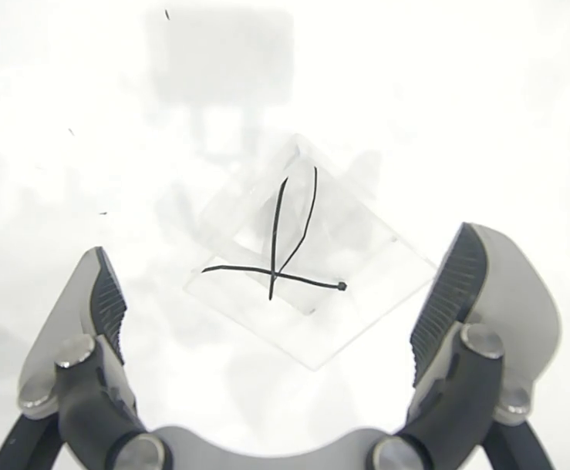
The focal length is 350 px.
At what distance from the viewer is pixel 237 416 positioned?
290 mm

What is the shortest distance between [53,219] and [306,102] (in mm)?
160

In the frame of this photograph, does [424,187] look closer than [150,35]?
No

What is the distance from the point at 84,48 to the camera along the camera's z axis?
154 millimetres

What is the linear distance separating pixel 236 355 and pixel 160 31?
21.1cm

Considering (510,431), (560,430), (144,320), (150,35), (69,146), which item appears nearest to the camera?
(510,431)

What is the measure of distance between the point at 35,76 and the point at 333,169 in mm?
155

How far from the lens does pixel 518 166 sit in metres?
0.19

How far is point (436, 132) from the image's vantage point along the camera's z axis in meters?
0.18

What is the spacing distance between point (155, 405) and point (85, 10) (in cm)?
27.4

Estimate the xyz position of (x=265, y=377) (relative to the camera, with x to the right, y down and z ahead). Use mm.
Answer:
(-15, 109, 267)

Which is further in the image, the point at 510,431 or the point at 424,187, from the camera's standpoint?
the point at 424,187

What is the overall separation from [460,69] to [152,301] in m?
0.22

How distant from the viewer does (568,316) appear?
9.52 inches

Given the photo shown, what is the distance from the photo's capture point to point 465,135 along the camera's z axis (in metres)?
0.18

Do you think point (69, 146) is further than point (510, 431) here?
Yes

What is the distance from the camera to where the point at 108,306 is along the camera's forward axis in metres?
0.10

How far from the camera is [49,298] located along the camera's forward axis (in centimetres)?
22.5

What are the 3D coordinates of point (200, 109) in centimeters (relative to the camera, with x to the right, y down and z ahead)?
(-4.3, -6.4, 17.0)

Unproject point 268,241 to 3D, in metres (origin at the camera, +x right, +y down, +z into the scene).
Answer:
(-0.011, 0.003, 0.208)

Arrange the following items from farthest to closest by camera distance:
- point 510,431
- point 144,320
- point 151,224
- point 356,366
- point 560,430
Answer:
1. point 560,430
2. point 356,366
3. point 144,320
4. point 151,224
5. point 510,431

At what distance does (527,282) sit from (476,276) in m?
0.01

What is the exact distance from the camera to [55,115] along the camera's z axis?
168 millimetres
